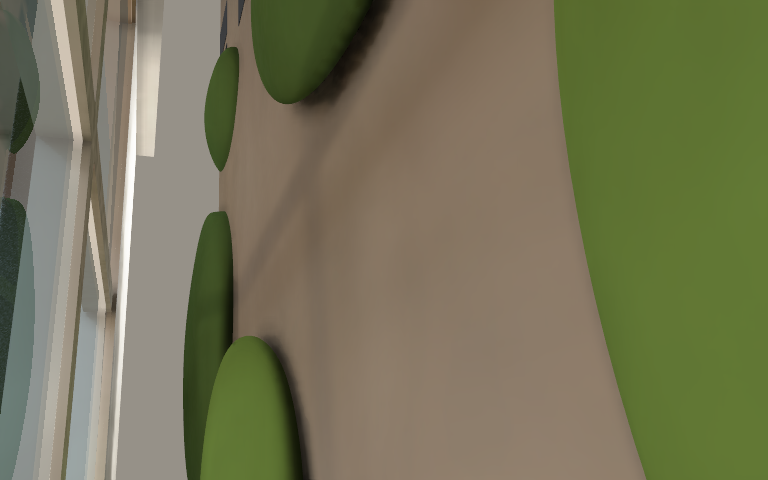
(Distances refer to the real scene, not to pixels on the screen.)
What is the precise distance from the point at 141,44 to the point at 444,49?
1984 millimetres

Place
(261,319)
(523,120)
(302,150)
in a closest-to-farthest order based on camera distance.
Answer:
(523,120), (302,150), (261,319)

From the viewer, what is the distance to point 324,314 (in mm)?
782

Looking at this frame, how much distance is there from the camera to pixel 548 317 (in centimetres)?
35.1

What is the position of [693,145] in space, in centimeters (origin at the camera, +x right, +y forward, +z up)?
(10.5, 20.8, 3.2)

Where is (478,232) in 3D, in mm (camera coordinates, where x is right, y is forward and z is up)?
(66, 430, 5)

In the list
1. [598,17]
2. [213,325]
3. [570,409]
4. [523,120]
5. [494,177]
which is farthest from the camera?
[213,325]

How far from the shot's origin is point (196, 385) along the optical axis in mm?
1585

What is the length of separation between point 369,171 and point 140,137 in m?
2.38

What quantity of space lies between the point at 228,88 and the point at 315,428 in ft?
3.88

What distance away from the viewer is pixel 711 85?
0.656 feet

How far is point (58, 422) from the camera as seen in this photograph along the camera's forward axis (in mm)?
633

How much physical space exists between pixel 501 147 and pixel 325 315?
1.411ft

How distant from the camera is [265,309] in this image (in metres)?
1.16

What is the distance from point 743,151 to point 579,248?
145mm

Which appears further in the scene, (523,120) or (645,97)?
(523,120)

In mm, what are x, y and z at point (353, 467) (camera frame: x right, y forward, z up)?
(-32, 650, -241)

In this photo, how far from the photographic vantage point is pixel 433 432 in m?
0.48

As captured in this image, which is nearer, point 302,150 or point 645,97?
point 645,97

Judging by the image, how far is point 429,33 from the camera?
0.52 m

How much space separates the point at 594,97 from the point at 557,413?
17.3cm

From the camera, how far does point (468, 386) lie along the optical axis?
43.2 centimetres

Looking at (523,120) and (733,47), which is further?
(523,120)
